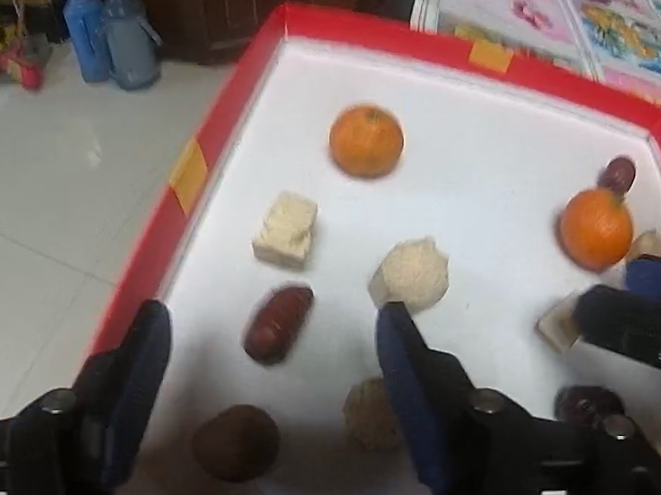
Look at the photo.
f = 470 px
closer to viewer the red date at (280, 318) vs the red-rimmed white tray at (503, 133) = red date
the dark round fruit at (583, 406) depth (from camera) (centimeters) = 12
the orange fruit at (364, 137) - width (centimeters) = 3
the orange fruit at (364, 137) camera distance (centimeters) = 19
